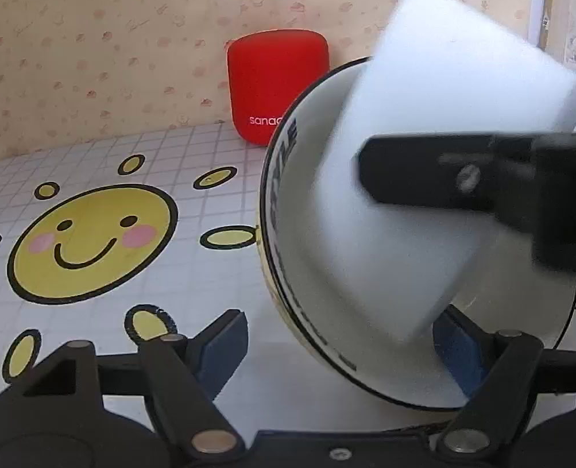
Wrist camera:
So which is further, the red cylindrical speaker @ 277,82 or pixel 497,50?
That would be the red cylindrical speaker @ 277,82.
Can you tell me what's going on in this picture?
A black gripper is in front of a pale block and a round, dark-rimmed white object, with a smiling yellow face design and a red rounded object also in view.
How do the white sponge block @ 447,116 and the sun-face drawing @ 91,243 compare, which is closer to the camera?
The white sponge block is nearer the lens.
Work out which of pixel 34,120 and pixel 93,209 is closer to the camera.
That would be pixel 93,209.
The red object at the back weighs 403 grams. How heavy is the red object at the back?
It weighs 403 grams.
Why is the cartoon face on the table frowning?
It isn't frowning; the face is smiling.
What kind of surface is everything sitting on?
It's a white surface with faint lines and a printed cartoon design.
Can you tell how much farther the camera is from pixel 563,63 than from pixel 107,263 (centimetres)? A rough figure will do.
9 cm, approximately.
